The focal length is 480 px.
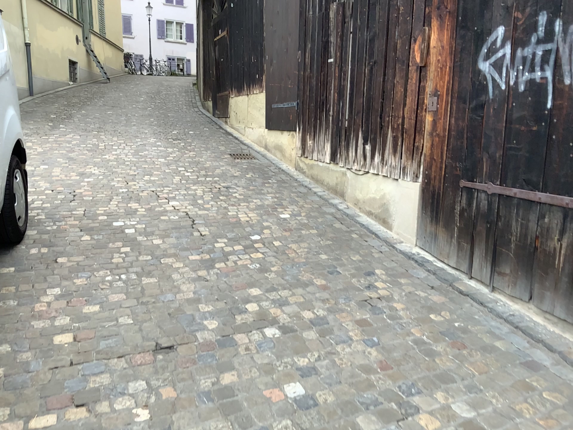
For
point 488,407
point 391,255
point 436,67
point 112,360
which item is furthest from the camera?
point 391,255

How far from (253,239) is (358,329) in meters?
1.61

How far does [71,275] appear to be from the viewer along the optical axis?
10.6ft

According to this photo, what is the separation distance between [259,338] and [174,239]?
1.67 m

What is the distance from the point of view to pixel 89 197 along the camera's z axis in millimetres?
4926

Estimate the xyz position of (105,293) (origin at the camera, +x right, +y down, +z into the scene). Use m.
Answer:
(-1.11, 0.49, 3.00)

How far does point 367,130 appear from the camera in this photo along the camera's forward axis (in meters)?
4.75

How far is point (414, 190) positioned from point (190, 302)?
2.13m

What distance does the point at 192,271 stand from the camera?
3.43 m

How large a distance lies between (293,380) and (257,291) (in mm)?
977

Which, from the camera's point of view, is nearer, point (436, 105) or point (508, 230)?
point (508, 230)

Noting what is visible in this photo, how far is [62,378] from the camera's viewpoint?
2.16 metres

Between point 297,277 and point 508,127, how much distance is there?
1.69 m

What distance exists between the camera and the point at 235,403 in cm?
207

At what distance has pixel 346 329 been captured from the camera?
107 inches

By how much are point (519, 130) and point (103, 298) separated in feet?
9.02

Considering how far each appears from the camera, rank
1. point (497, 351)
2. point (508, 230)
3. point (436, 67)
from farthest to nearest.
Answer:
point (436, 67) > point (508, 230) > point (497, 351)

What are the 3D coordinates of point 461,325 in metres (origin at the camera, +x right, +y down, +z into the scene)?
(1.06, 0.65, 2.82)

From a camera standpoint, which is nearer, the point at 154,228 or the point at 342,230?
the point at 154,228

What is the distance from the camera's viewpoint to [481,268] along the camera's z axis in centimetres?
329

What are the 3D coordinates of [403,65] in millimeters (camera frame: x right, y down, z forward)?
(1029, -1275, 4051)

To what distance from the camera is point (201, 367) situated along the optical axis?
7.60ft

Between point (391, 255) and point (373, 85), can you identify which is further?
point (373, 85)
